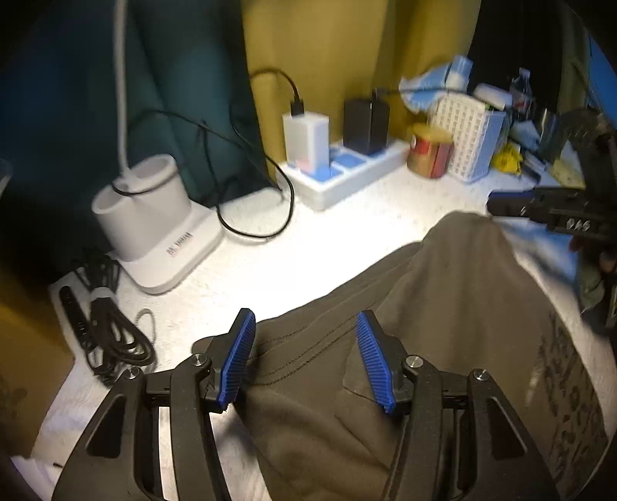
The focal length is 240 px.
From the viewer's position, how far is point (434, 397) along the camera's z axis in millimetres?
57

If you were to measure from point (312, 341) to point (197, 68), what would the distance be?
23.3 cm

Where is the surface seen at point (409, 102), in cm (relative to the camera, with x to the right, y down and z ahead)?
(13.3, -20.1, 24.7)

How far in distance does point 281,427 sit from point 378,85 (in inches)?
13.91

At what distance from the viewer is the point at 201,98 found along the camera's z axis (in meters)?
0.16

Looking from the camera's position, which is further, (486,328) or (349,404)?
(486,328)

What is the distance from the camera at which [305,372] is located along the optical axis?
122 mm

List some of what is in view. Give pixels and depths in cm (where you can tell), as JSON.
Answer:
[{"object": "coiled cable", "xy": [112, 335]}, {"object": "garment", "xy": [444, 328], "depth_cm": 12.7}]

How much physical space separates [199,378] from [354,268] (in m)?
0.14

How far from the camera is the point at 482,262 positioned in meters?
0.16

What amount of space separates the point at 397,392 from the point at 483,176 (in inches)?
14.79

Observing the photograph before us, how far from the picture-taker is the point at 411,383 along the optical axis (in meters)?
0.07

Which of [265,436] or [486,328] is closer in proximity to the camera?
[265,436]

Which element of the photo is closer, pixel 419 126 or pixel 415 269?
pixel 415 269

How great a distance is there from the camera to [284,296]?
17.2 cm

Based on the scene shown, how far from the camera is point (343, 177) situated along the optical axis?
9.07 inches

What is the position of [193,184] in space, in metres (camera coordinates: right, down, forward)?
(-0.124, -0.075, 0.227)

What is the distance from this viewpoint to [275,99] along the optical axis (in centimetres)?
19.3
